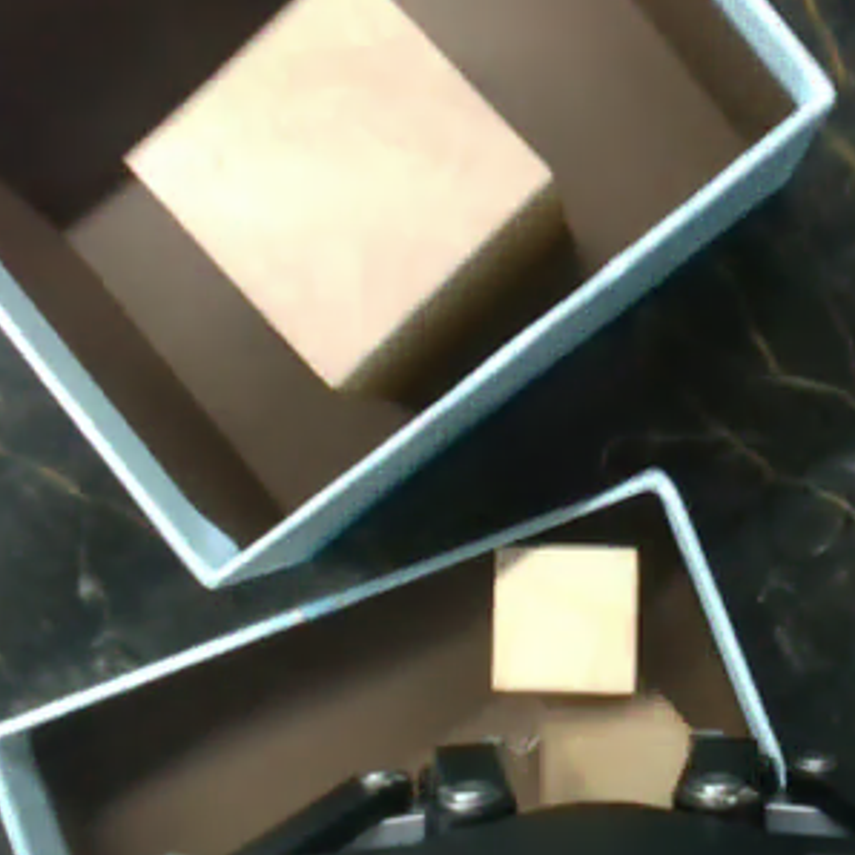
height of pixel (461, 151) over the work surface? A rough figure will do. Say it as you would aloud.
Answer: Sixty-two millimetres
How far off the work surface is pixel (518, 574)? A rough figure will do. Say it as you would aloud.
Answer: Twenty-five millimetres
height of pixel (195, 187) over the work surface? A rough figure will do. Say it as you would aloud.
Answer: Sixty-two millimetres
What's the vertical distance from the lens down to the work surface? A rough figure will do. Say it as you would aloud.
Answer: Three hundred eight millimetres
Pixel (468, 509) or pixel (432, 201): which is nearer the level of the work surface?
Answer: Pixel (468, 509)
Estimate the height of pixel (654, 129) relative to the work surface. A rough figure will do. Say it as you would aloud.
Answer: Zero millimetres
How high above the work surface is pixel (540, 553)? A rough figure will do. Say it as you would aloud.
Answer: Twenty-five millimetres
